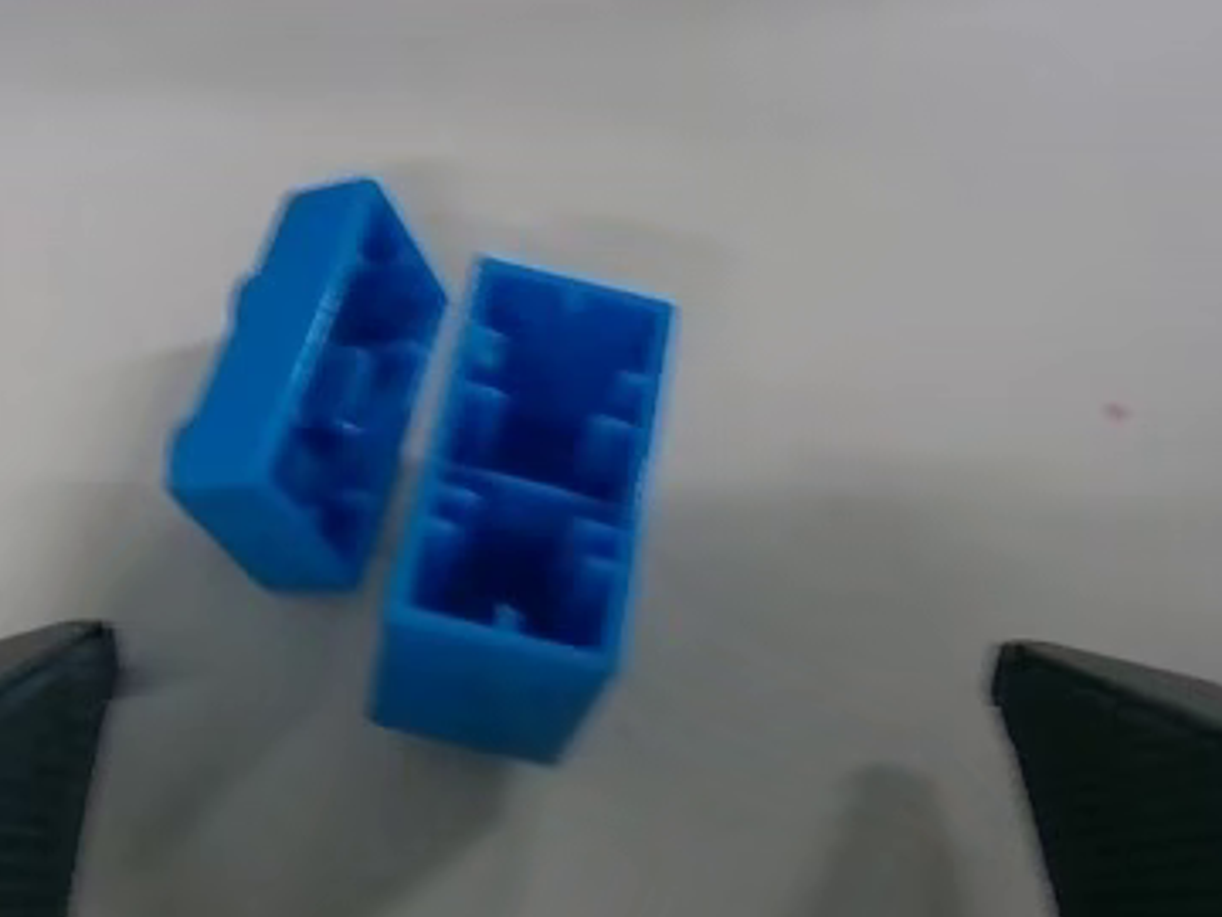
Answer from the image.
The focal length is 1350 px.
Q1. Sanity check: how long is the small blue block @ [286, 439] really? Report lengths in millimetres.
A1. 34 millimetres.

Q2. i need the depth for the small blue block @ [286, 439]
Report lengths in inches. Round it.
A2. 4 inches.

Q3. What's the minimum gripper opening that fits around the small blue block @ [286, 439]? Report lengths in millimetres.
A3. 17 millimetres.

